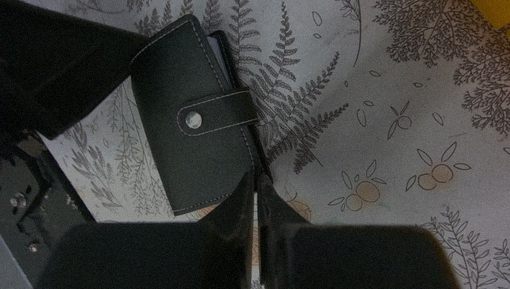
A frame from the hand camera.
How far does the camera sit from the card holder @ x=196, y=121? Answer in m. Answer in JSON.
{"estimate_m": 0.149}

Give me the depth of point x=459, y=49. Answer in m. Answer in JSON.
{"estimate_m": 0.123}

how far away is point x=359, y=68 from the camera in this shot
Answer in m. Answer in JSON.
{"estimate_m": 0.139}

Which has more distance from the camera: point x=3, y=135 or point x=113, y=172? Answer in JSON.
{"estimate": "point x=113, y=172"}

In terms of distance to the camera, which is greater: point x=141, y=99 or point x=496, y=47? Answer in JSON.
{"estimate": "point x=141, y=99"}

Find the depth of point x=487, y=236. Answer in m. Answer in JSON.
{"estimate_m": 0.128}

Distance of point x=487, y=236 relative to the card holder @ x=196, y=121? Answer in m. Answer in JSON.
{"estimate_m": 0.163}

